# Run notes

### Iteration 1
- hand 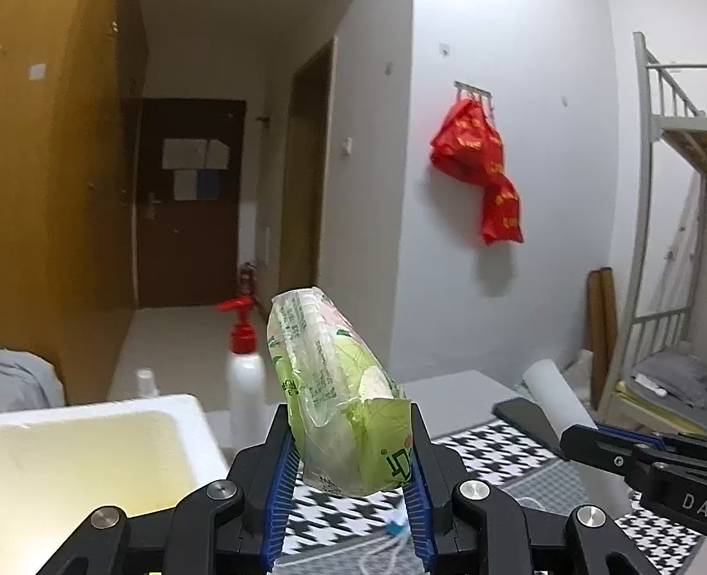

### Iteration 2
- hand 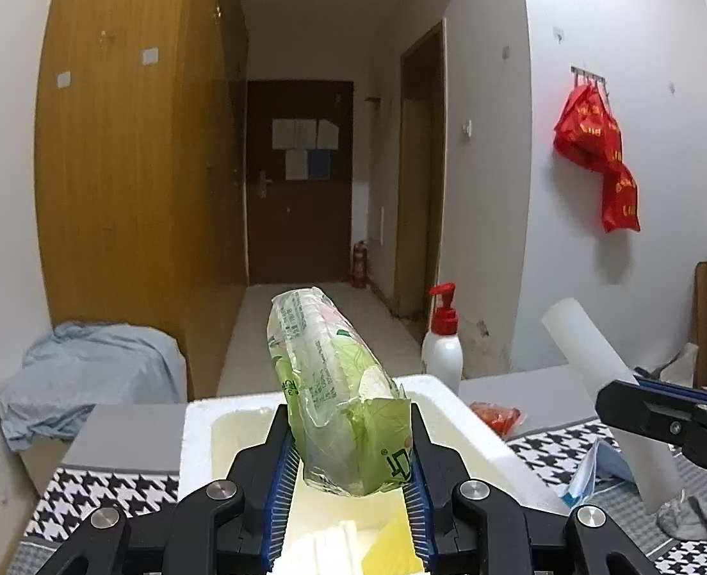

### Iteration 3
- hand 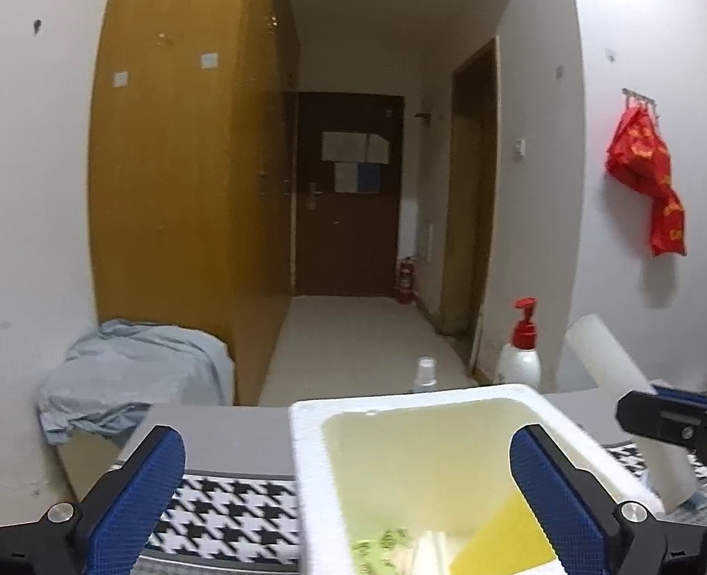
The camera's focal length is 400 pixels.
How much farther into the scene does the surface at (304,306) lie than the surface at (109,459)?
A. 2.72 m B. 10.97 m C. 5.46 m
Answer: A
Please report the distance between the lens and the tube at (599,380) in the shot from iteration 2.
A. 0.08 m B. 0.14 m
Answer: B
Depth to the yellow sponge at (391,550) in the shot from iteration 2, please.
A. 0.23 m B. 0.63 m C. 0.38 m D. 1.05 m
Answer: A
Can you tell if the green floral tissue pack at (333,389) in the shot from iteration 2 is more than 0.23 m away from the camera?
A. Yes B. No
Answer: B
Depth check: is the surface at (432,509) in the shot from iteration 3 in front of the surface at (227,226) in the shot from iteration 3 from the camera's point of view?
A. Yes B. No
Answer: A
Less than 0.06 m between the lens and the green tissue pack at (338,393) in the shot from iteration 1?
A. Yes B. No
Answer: B
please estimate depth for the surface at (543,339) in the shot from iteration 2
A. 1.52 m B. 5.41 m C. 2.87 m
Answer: A
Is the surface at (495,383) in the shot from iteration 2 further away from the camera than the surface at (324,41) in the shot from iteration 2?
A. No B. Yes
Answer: A
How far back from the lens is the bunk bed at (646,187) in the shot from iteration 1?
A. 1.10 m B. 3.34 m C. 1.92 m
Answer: A
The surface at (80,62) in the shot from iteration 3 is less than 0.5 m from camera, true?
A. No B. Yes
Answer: A
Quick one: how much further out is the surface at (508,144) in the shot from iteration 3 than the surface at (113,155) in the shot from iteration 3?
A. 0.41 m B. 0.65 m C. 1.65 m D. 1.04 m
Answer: B
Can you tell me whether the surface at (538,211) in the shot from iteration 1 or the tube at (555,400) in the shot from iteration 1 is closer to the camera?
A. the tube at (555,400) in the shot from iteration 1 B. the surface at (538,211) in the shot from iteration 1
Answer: A
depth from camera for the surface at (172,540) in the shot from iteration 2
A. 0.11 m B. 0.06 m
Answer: B
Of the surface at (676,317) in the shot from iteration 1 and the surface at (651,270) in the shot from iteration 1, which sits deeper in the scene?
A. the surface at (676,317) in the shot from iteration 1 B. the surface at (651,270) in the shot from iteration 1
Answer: B
